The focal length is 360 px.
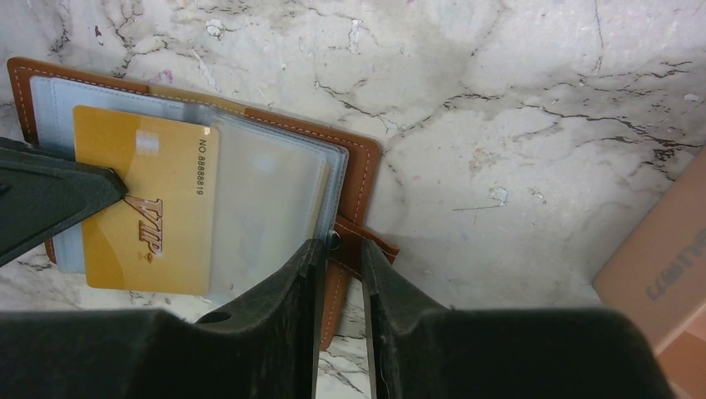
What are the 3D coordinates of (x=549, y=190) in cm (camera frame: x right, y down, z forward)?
(7.0, -0.4, 13.0)

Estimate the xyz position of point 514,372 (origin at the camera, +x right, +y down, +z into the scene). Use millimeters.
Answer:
(13, 14, 30)

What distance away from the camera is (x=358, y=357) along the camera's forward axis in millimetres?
179

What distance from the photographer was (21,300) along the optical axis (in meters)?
0.247

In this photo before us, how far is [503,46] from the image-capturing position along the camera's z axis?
119 millimetres

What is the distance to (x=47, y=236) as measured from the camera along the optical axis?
0.467ft

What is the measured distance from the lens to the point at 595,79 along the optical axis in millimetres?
115

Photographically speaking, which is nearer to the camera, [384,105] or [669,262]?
[669,262]

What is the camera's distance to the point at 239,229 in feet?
0.518

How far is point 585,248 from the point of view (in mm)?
133

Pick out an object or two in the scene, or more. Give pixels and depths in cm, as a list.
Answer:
- gold card (150,224): 15.7 cm

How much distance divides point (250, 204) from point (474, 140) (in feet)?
0.305

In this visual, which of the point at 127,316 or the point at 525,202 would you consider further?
the point at 525,202

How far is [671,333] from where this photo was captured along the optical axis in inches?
3.65

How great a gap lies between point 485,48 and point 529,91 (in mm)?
21

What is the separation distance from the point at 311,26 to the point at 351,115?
1.41 inches

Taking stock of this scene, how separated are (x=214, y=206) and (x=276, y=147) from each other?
4.2cm

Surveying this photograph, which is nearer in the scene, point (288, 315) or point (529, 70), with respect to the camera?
point (288, 315)
